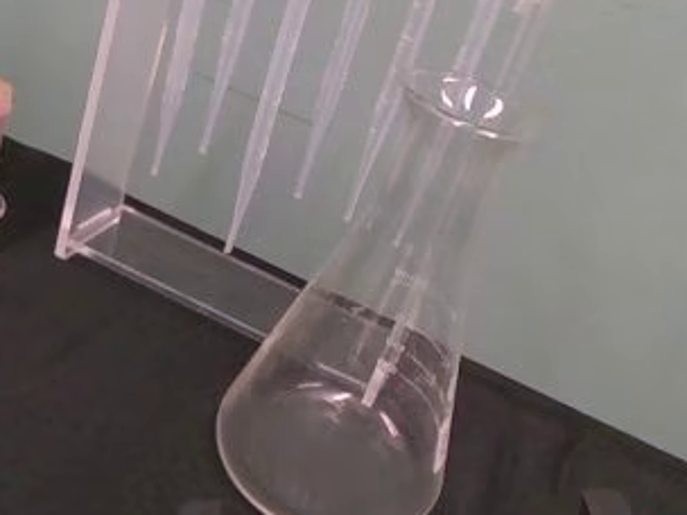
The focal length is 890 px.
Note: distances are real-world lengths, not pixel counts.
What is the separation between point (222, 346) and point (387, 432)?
0.318 ft

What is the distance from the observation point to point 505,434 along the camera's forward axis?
38.5 cm

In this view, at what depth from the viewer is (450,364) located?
303mm

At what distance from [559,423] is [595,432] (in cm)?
1.9

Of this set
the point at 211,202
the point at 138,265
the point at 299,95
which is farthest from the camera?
the point at 211,202

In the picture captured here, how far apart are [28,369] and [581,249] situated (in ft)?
1.427

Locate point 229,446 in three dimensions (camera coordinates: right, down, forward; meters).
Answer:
(-0.039, 0.065, 0.311)

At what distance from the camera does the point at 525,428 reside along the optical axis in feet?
1.293

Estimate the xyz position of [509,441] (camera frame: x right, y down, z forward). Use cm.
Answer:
(7.1, 7.8, 38.3)

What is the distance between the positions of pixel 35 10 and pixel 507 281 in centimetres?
45.4

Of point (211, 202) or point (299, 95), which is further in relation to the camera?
point (211, 202)

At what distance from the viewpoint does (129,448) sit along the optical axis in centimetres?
31.1

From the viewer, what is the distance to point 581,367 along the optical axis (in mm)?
684

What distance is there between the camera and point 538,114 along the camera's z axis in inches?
24.53

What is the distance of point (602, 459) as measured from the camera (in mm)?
391

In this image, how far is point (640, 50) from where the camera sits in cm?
58.5

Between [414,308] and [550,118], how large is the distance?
37.5 centimetres

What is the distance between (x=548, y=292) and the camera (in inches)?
26.39

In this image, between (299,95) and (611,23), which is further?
(299,95)

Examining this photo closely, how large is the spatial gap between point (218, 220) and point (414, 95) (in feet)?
1.623

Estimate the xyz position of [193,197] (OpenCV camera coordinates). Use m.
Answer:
(-0.123, -0.050, 0.731)

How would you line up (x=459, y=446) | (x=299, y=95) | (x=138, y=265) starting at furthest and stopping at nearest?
(x=299, y=95) → (x=138, y=265) → (x=459, y=446)
